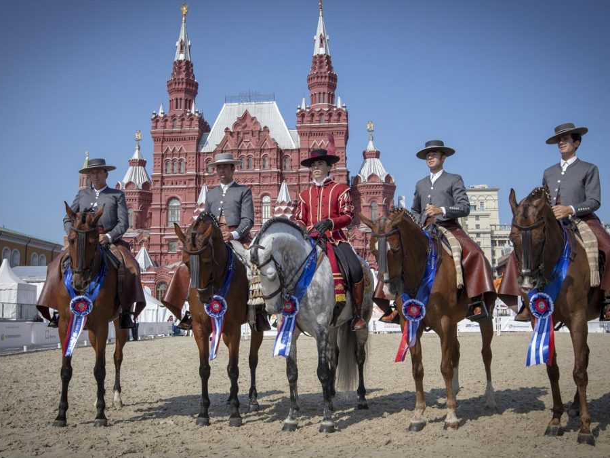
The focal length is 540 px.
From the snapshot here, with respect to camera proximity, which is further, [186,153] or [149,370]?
[186,153]

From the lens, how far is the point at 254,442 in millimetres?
6034

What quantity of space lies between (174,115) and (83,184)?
18788 millimetres

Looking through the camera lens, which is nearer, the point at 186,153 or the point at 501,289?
the point at 501,289

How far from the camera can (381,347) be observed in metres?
20.6

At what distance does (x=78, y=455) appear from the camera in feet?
18.1

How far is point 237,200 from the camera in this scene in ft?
27.7

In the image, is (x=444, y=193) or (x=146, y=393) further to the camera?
(x=146, y=393)

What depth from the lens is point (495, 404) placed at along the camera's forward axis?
24.8 ft

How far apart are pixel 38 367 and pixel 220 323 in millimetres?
9682

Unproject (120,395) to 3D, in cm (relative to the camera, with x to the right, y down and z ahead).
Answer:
(-311, 281, 905)

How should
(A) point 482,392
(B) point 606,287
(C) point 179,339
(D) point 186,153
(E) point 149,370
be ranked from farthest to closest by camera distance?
(D) point 186,153, (C) point 179,339, (E) point 149,370, (A) point 482,392, (B) point 606,287

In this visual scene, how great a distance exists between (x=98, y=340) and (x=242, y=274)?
6.85 feet

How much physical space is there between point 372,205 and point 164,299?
2158 inches

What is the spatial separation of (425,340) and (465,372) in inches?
498

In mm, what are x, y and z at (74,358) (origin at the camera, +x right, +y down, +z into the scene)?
(-7337, 4114, 17028)

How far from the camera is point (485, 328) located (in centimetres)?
772

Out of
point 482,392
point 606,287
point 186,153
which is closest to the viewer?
point 606,287

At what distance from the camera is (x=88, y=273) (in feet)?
22.2

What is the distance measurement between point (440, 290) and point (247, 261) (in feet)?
7.94

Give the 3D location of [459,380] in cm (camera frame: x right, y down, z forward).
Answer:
(309, 302, 1071)

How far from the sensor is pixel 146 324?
32070 mm

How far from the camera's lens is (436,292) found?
21.5ft
